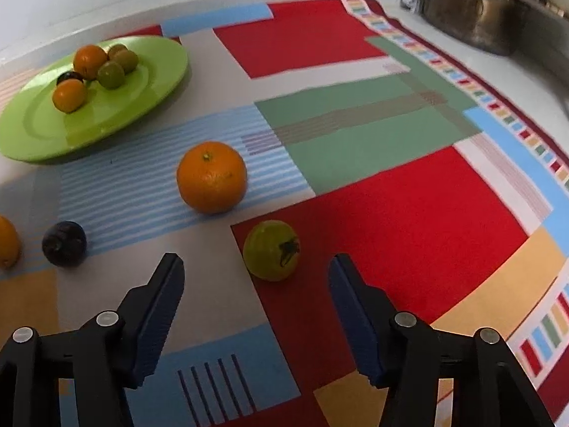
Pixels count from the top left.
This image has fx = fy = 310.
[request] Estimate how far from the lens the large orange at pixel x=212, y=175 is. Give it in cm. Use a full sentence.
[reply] The range from the camera to the large orange at pixel x=212, y=175 is 16.2 cm.
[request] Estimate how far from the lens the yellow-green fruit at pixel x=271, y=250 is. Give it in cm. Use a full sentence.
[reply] The range from the camera to the yellow-green fruit at pixel x=271, y=250 is 13.9 cm.
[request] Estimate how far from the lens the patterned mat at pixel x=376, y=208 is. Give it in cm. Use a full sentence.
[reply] The range from the camera to the patterned mat at pixel x=376, y=208 is 18.0 cm.
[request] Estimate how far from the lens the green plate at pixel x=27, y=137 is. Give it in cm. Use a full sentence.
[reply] The range from the camera to the green plate at pixel x=27, y=137 is 22.8 cm.
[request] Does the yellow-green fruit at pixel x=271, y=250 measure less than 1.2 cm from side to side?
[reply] No.
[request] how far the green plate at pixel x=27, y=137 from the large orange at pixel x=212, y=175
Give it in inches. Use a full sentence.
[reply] The vector from the green plate at pixel x=27, y=137 to the large orange at pixel x=212, y=175 has a length of 8.1 in.
